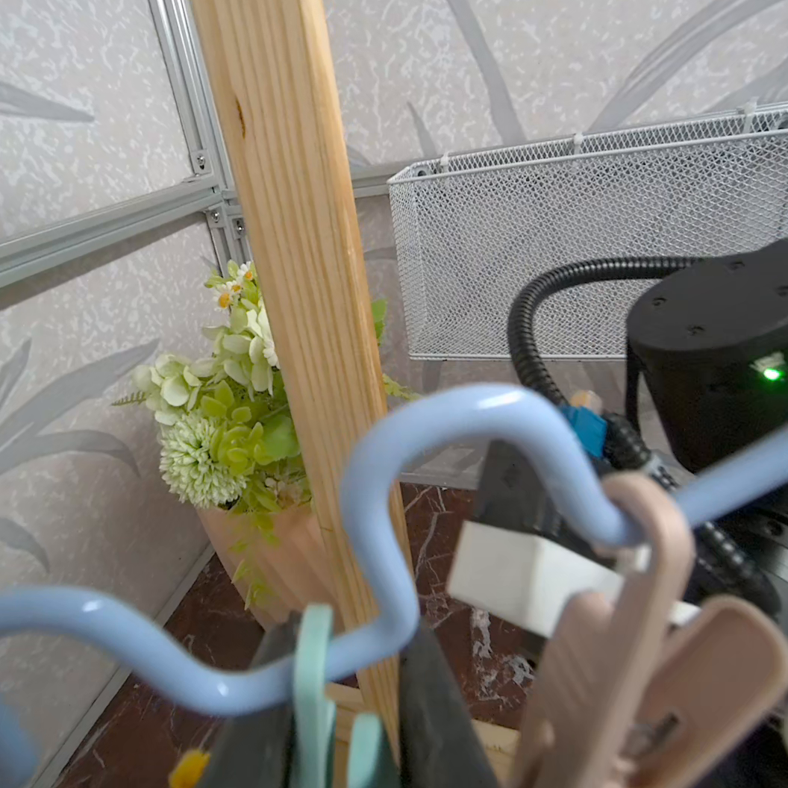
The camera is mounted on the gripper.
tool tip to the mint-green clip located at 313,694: 3 cm
